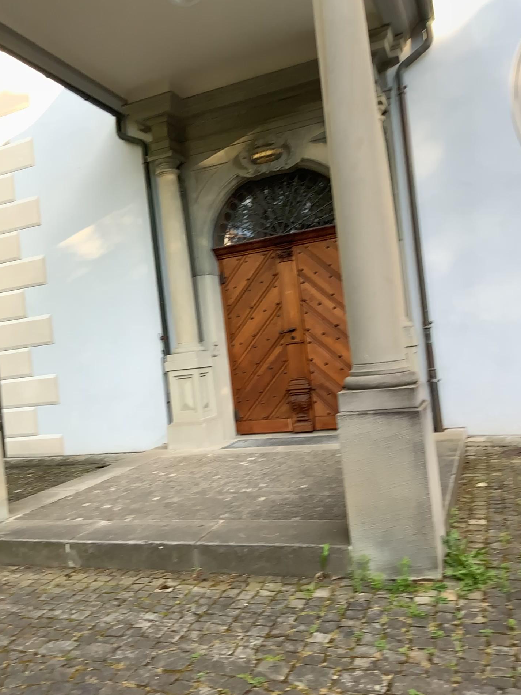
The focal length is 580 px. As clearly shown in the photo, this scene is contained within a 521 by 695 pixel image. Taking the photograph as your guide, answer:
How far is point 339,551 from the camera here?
3.02m

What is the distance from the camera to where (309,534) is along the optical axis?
3.19m

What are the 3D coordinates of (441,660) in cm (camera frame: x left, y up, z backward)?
(-66, -114, -214)

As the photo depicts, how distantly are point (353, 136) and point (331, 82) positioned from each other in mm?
314

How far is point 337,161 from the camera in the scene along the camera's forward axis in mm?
3010

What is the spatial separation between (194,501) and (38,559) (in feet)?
3.47

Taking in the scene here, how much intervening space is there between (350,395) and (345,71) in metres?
1.65

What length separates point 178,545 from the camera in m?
3.35

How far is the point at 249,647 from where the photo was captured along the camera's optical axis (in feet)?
7.79

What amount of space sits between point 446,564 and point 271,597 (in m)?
0.87

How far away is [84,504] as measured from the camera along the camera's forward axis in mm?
4351

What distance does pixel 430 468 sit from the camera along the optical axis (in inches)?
110

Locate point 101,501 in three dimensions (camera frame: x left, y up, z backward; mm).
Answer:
(1193, -1156, -4382)

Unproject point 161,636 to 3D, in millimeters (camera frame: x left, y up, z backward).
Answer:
(431, -1258, -2557)

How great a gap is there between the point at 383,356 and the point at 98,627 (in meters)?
1.87

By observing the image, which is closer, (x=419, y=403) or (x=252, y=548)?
(x=419, y=403)

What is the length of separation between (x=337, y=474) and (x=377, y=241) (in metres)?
2.11

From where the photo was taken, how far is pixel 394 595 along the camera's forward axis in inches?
105

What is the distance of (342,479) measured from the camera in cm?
303

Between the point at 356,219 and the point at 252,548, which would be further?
the point at 252,548
